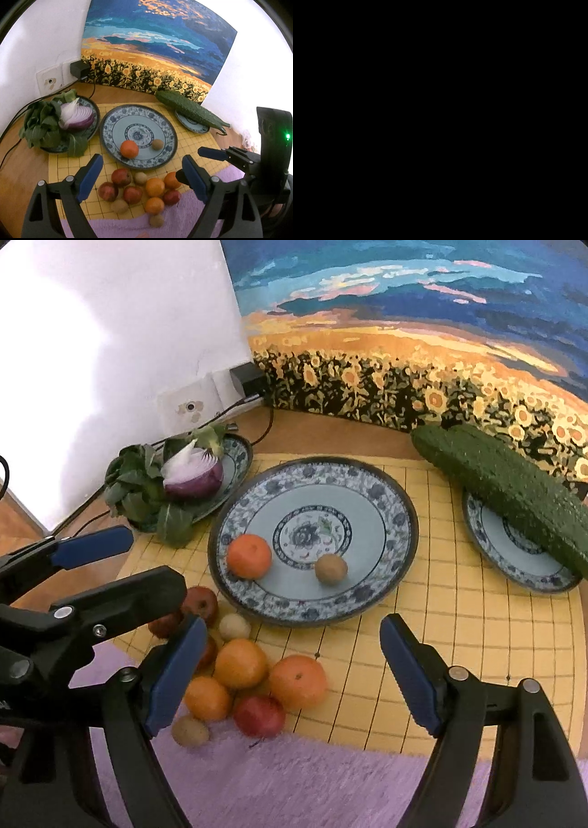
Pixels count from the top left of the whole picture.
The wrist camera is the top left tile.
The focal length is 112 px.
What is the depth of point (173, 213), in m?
0.147
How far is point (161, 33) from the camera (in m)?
0.246
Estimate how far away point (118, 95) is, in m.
0.354
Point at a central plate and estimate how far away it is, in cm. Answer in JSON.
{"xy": [166, 128], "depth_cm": 28.3}
